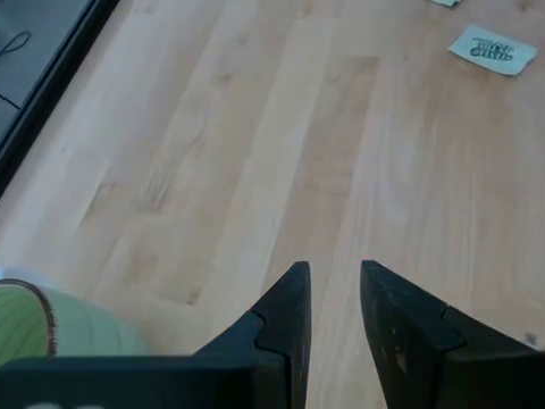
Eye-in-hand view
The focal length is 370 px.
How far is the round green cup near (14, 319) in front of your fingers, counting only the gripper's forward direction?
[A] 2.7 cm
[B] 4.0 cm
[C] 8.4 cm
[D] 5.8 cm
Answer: C
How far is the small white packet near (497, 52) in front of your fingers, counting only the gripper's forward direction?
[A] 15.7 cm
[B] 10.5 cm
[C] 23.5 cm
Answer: C
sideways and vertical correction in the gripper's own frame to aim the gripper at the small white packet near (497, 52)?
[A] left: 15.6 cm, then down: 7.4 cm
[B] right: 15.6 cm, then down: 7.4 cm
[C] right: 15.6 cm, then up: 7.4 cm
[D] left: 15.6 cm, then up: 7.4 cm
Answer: C
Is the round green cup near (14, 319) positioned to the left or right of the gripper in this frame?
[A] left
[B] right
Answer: A
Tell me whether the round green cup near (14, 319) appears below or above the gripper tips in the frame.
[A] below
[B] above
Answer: A
